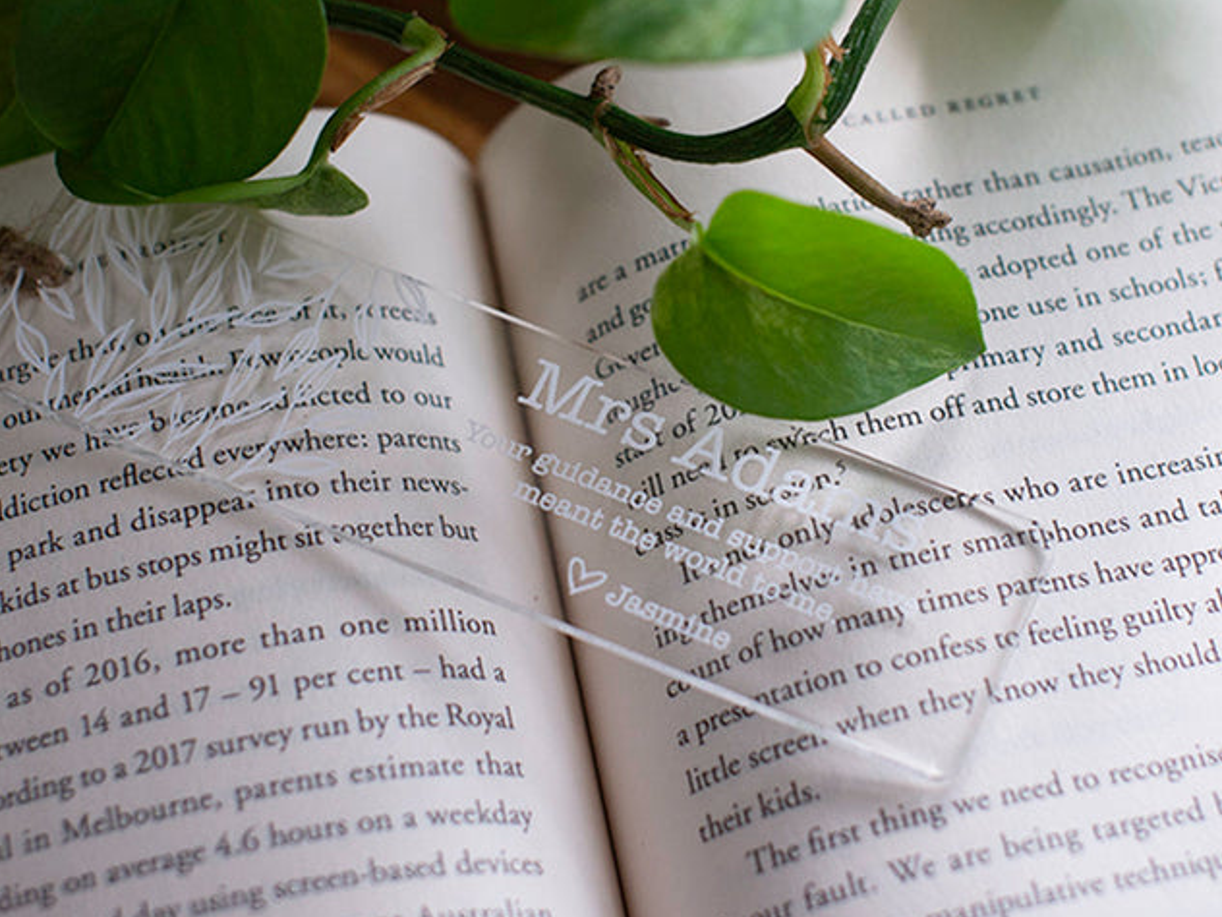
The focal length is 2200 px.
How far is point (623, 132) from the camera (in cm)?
29.6
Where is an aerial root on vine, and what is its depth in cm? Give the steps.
Position in the image: (880, 192)
Endpoints: (807, 146), (940, 229)
Size in the image = √((940 - 807)² + (229 - 146)²) = 157 px
Physical size ≈ 2.1 cm
Distance = focal length · physical size / size in the image = 2200 · 2.1 / 157 = 29.4 cm
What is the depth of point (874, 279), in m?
0.278
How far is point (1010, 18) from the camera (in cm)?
34.4
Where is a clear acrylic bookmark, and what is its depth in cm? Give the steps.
Position in the image: (524, 474)
Endpoints: (14, 296), (1004, 660)
Size in the image = √((1004 - 14)² + (660 - 296)²) = 1055 px
Physical size ≈ 14.9 cm
Distance = focal length · physical size / size in the image = 2200 · 14.9 / 1055 = 31.1 cm
